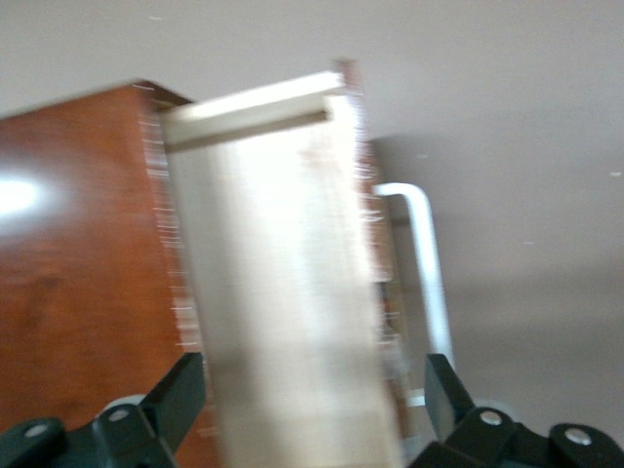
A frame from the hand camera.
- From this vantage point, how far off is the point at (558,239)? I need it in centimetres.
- 38.8 centimetres
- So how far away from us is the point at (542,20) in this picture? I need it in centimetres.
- 36.9 centimetres
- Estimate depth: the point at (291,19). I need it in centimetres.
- 41.9 centimetres
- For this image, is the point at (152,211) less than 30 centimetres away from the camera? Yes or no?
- yes
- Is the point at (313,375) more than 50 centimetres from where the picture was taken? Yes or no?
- no
